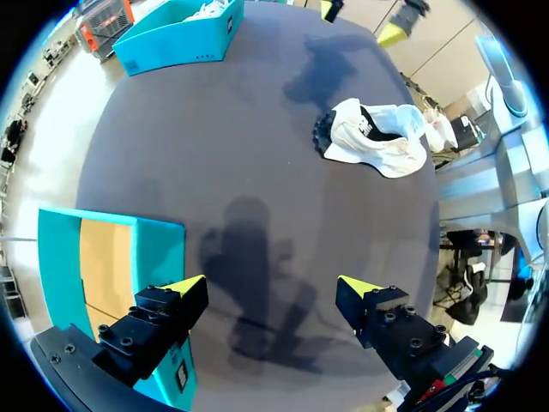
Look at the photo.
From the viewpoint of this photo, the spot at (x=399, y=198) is 344 mm away.
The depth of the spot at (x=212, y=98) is 312 mm.
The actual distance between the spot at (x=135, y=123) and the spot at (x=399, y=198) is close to 623 mm.
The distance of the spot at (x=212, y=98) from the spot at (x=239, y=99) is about 59 mm.
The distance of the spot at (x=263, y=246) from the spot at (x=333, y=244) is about 123 mm.
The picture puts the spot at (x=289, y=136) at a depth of 322 mm.
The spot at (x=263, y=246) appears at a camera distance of 290 mm.
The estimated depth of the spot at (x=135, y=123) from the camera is 282 mm.
